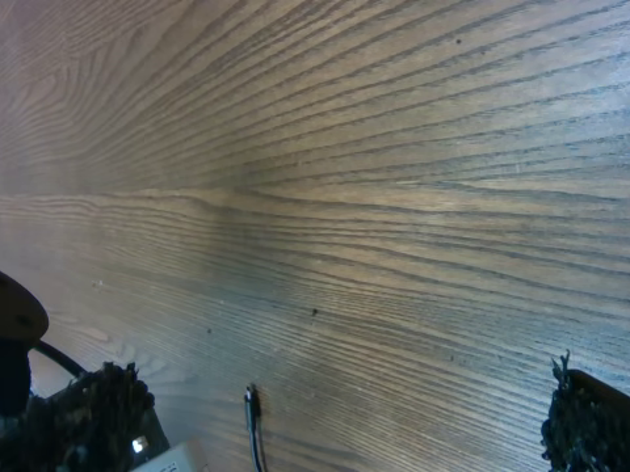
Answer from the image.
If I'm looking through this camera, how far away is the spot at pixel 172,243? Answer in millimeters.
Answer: 354 mm
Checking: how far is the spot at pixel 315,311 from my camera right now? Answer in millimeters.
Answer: 254 mm
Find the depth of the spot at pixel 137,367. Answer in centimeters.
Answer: 46.4 cm
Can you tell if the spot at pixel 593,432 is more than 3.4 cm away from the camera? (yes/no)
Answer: Yes
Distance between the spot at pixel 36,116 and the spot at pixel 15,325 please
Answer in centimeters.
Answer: 42.6 cm
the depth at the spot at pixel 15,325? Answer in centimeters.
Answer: 17.5 cm
